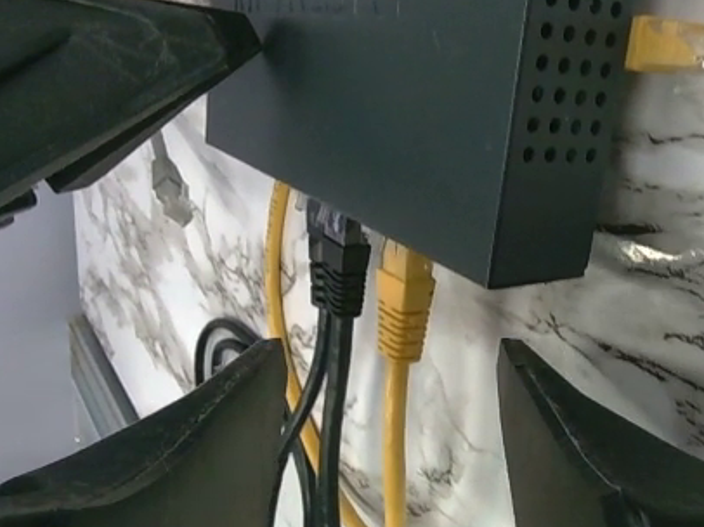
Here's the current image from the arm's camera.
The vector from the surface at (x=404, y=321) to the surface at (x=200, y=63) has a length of 7.8 centimeters.
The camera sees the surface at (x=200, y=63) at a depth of 16.6 centimeters.
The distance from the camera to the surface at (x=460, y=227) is 12.2 centimeters.
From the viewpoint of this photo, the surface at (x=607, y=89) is 11.6 centimeters away.
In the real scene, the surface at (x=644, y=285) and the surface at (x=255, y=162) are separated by 11.8 centimeters, point to point.
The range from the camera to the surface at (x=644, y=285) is 13.4 centimeters.
